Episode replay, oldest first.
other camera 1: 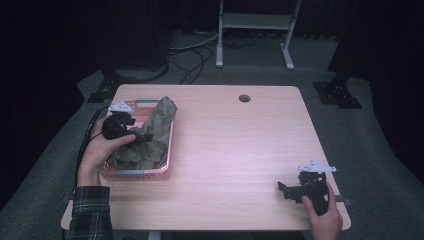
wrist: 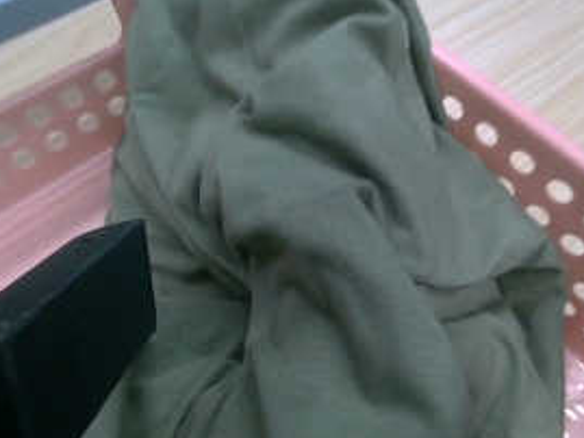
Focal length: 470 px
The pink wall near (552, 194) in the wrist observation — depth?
0.15 metres.
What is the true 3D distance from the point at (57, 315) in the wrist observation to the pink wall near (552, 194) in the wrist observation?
0.14 metres.
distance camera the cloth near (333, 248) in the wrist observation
0.10 metres.
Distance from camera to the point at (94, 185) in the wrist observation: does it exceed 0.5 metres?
No.
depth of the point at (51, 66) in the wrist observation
0.27 metres.
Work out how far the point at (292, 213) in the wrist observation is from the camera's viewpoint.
0.11 metres.
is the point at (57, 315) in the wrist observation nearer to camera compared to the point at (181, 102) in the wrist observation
Yes.
